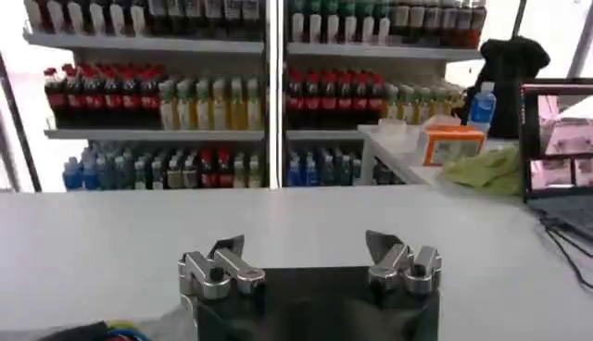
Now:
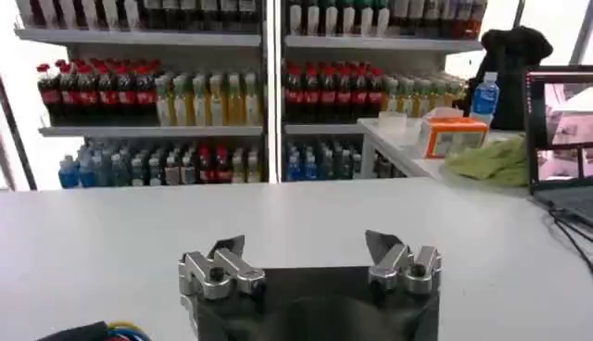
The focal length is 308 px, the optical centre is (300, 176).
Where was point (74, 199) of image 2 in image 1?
[76, 201]
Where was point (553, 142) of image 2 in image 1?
[546, 152]
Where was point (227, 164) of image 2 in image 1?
[228, 168]
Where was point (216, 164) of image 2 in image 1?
[218, 168]
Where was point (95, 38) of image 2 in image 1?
[102, 43]
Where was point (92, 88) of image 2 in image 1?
[97, 92]
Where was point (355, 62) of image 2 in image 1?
[356, 69]
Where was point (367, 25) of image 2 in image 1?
[368, 33]
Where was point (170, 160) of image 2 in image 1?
[172, 164]
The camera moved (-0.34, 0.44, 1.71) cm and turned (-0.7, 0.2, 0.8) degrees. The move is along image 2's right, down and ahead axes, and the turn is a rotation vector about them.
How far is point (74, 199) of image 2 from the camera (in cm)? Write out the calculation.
Match in image 1: (76, 201)
Lens distortion: small
Corrected for the turn = (76, 201) rotated by (0.7, -0.2, -0.8) degrees = (75, 200)
Disparity in x = 75 - 74 = 1 px, too small to triangulate
Depth by eye ≈ 53.7 cm
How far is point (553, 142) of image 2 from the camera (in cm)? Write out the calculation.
Match in image 1: (546, 152)
Lens distortion: small
Corrected for the turn = (546, 152) rotated by (0.7, -0.2, -0.8) degrees = (544, 145)
Disparity in x = 544 - 553 = -9 px, too small to triangulate
Depth by eye ≈ 59.4 cm
